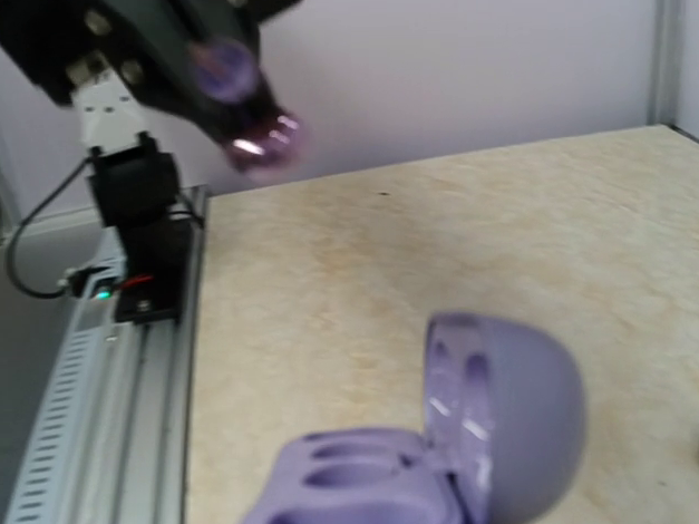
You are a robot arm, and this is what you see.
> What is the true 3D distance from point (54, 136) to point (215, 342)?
44.1 centimetres.
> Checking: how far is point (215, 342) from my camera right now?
49.0 centimetres.
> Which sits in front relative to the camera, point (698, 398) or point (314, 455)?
Point (314, 455).
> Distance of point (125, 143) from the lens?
49.8 centimetres.
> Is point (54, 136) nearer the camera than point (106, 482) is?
Nope.
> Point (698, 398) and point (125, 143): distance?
52.0 centimetres.
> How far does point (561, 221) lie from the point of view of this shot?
60.0 centimetres.
